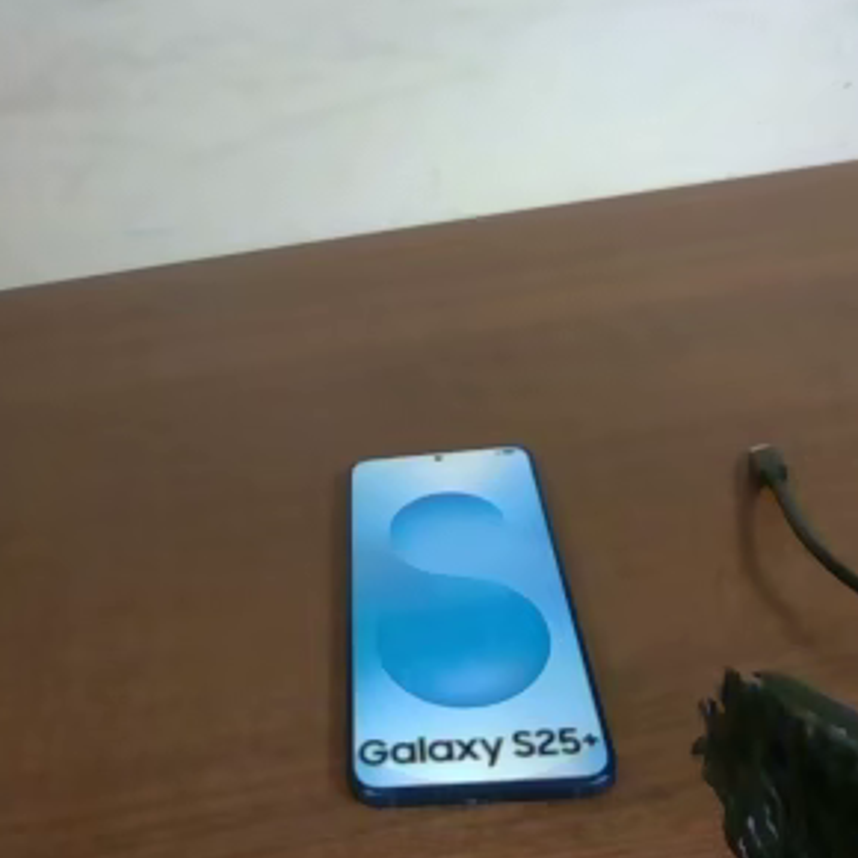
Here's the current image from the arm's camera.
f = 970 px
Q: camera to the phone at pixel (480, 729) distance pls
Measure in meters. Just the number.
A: 0.286
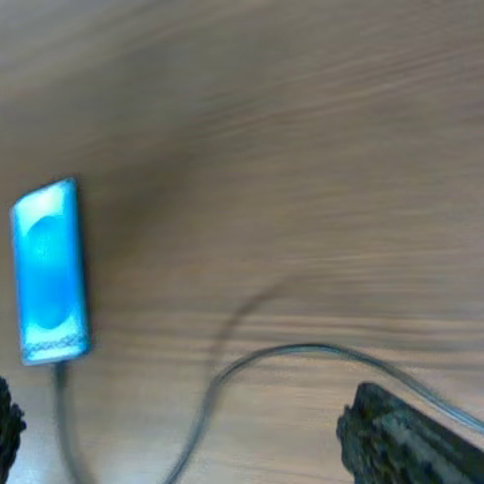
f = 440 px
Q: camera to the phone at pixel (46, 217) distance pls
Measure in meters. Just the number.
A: 0.405
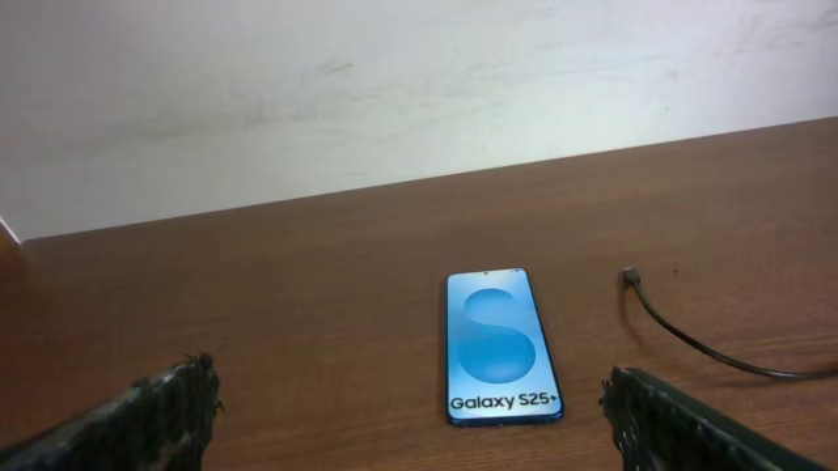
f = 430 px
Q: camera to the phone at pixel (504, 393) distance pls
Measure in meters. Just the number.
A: 0.285
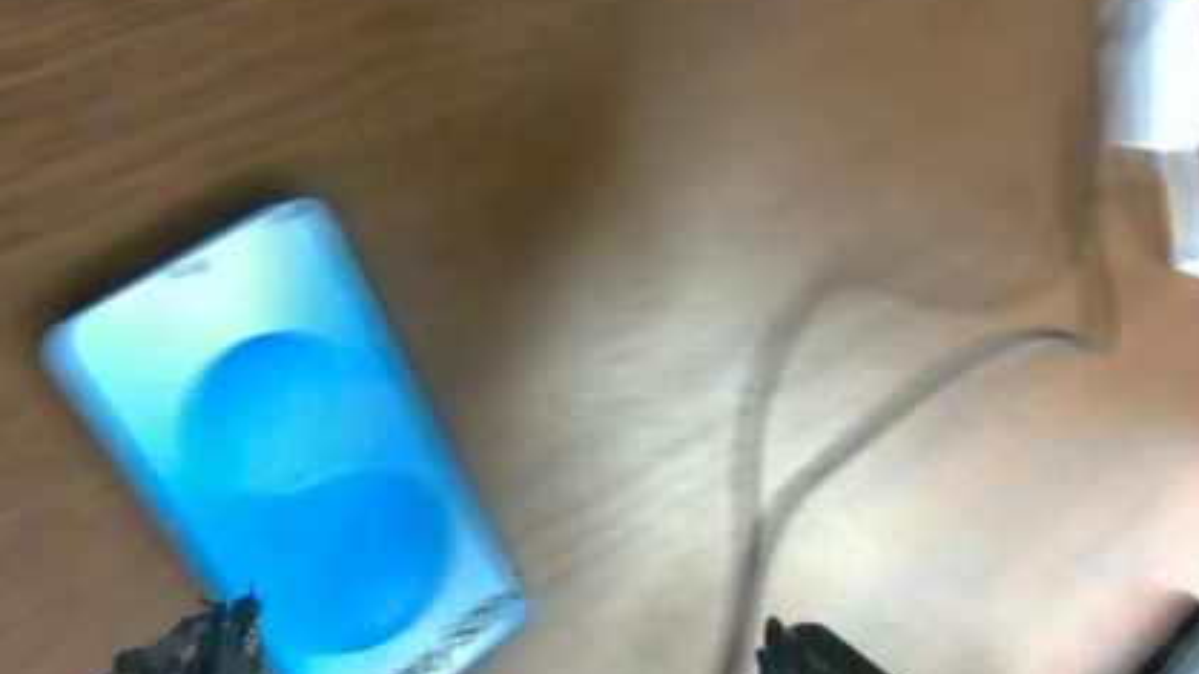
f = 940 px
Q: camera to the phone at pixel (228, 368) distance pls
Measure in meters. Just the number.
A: 0.237
